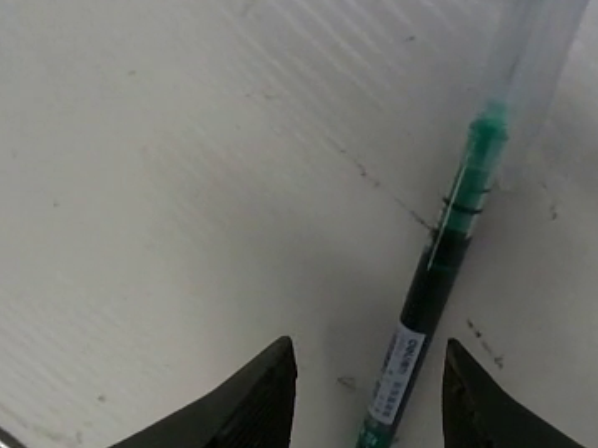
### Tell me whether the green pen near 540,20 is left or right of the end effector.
right

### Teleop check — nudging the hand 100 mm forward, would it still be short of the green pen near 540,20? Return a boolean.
False

